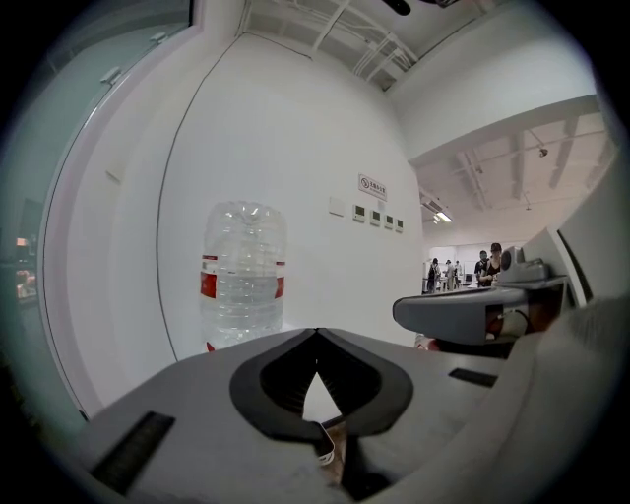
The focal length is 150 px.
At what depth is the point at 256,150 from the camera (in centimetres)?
59.2

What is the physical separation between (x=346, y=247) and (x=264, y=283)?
1.778 feet

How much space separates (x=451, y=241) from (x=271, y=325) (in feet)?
23.109

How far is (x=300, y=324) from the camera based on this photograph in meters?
0.669

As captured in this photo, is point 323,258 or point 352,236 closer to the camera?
point 323,258

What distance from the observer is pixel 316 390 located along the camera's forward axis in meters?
0.667

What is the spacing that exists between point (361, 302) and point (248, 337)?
0.677m

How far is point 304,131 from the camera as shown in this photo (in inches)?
28.00

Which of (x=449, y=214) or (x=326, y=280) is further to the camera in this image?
(x=449, y=214)

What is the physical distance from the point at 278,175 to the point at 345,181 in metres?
0.397

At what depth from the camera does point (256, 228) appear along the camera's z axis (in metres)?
0.376

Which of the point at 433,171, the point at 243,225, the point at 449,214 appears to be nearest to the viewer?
the point at 243,225

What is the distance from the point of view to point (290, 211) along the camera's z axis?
0.667 m

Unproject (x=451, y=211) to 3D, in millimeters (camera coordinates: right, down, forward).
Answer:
(5276, -1628, 4524)

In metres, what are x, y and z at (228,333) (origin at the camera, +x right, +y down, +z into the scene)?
(-0.225, 0.207, 0.323)

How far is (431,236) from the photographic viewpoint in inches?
204.97

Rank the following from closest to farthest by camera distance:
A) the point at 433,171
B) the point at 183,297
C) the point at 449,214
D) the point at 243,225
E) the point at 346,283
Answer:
the point at 243,225 → the point at 183,297 → the point at 346,283 → the point at 433,171 → the point at 449,214

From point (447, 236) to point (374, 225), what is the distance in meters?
6.268

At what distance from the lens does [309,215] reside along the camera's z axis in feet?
2.333

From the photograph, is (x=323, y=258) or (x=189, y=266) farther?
(x=323, y=258)

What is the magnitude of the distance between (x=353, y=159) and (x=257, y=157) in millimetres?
609

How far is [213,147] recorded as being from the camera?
498mm

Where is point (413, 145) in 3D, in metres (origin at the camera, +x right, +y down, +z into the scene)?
(1.015, -1.121, 1.182)
